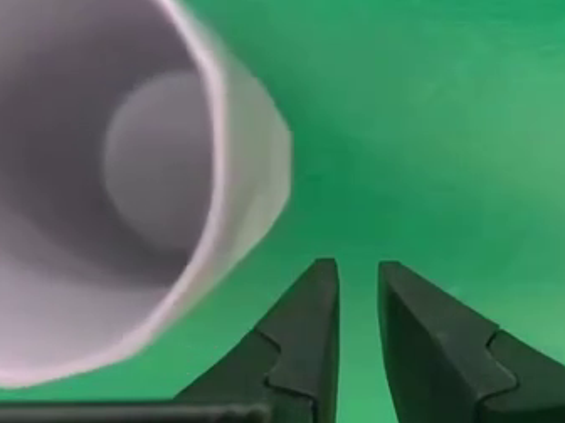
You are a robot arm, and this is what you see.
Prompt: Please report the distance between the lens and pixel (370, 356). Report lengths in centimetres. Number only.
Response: 19.2

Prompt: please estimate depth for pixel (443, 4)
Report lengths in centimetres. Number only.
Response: 17.7

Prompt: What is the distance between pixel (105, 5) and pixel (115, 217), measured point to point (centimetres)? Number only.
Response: 8.4

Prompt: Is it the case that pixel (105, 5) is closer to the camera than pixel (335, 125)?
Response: yes

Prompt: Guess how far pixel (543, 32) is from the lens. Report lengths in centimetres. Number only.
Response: 17.0

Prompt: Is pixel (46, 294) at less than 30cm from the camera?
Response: yes

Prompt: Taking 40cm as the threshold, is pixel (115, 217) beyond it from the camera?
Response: no

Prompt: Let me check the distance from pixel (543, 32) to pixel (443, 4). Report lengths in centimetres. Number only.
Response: 3.4

